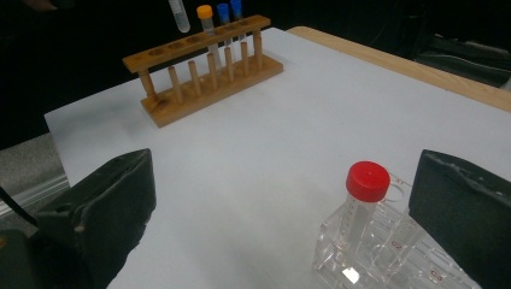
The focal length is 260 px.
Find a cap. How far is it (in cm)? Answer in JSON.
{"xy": [368, 180], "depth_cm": 13.3}
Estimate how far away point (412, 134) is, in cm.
33.5
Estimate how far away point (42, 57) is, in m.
0.965
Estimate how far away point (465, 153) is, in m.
0.305
